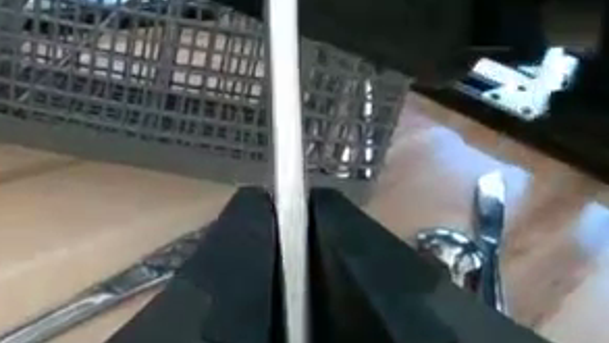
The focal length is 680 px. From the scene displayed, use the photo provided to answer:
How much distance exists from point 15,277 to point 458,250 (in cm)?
25.6

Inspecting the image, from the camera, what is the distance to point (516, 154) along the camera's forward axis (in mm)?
610

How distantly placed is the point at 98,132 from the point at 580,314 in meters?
0.305

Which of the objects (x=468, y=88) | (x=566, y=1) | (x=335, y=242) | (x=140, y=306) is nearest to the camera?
(x=335, y=242)

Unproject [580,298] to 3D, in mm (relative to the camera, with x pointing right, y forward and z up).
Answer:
(163, 437, -74)

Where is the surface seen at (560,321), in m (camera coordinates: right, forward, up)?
(0.141, 0.409, -0.082)

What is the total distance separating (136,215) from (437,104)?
0.370 m

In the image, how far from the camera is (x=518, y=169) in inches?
22.82

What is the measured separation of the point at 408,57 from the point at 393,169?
0.360 m

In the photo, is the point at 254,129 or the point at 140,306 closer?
the point at 140,306

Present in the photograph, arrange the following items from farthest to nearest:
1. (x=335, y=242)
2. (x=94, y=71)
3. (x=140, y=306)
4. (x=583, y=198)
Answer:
(x=583, y=198)
(x=94, y=71)
(x=140, y=306)
(x=335, y=242)

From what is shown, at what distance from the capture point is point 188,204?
1.345ft

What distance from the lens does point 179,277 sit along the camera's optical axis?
73 mm

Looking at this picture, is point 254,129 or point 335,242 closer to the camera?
point 335,242

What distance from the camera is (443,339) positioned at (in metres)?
0.064

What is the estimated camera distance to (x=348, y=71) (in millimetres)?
393

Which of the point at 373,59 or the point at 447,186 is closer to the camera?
the point at 373,59

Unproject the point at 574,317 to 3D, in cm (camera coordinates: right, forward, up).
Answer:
(15.2, 41.7, -8.2)

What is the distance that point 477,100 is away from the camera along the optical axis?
0.645 metres

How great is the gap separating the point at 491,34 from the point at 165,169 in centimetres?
30.7

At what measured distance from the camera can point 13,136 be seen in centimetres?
40.8

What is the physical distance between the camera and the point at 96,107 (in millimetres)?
402
